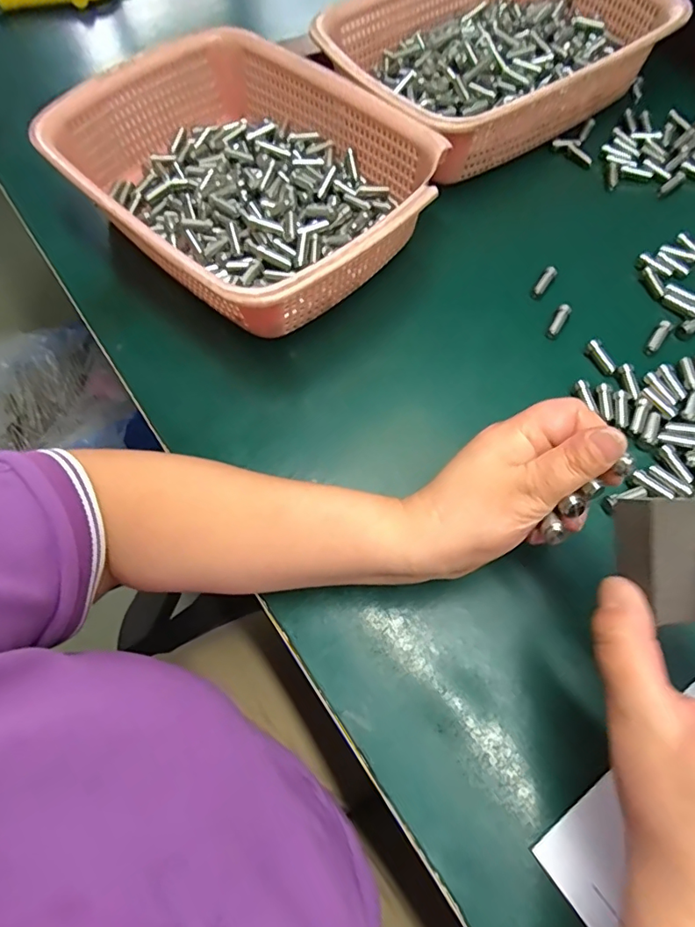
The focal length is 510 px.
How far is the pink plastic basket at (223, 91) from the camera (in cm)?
41.4
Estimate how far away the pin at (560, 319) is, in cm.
38.5
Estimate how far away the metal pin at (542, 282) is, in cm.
39.9
